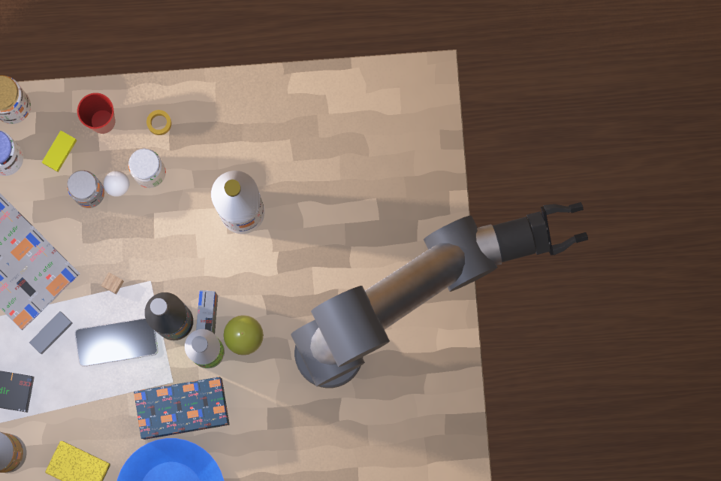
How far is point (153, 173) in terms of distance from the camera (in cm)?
386.9

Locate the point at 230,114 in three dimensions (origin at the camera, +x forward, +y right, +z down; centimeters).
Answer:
(399.2, -25.9, -25.0)

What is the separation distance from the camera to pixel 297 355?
389.5 cm

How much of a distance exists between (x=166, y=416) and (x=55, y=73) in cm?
123.7

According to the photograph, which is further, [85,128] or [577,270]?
[577,270]

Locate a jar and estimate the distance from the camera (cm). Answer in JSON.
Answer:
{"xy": [85, 189], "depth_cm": 386.6}

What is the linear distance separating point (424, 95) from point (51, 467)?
40.67 inches

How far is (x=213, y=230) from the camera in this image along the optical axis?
396.3 cm

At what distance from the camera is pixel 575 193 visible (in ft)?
15.551

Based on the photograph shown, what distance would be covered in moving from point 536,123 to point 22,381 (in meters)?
1.484

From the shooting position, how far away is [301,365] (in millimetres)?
3893

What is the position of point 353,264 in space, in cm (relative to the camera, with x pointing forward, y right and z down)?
(395.3, -1.4, 4.8)

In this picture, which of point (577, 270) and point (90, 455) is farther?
point (577, 270)

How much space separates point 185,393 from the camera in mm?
3855

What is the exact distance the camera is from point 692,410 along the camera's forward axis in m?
4.673

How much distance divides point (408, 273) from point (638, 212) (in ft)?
4.033

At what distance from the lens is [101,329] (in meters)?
3.929
